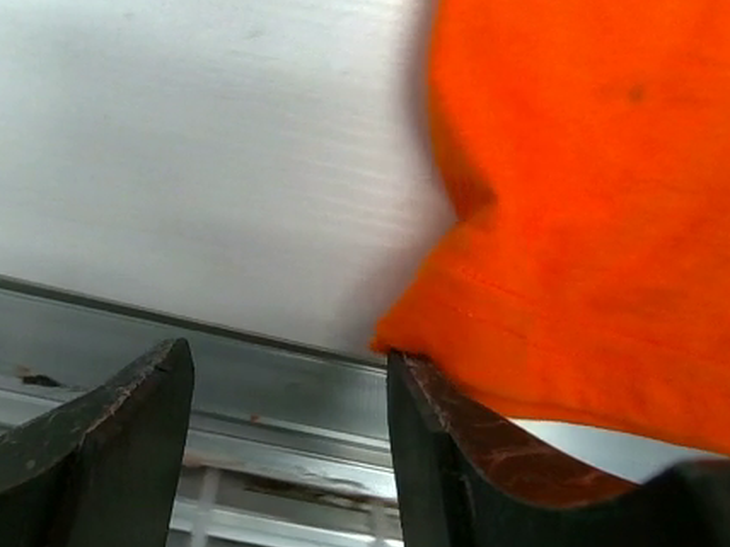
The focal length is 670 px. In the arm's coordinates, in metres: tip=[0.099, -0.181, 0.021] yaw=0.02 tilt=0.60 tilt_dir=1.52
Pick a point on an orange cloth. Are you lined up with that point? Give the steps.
Orange cloth: at (645, 157)
Going straight down, the gripper lands at: (285, 336)
Offset right in the picture ≈ 0.078 m
Offset up in the picture ≈ 0.042 m
Picture right, in the arm's axes = (cos(yaw), sin(yaw)) = (cos(0.02), sin(0.02)) = (1.000, 0.020)
Picture up, in the arm's axes = (-sin(yaw), cos(yaw)) = (-0.020, 1.000)
Move = offset right * picture right + offset up * picture up = 0.078 * (1.000, 0.020) + 0.042 * (-0.020, 1.000) = (0.077, 0.044) m
Target = tip + move = (0.099, -0.181) + (0.077, 0.044) = (0.176, -0.137) m
Distance to move = sqrt(0.077^2 + 0.044^2) = 0.089 m
Lined up (within 0.02 m)? 0.089 >= 0.02, so no
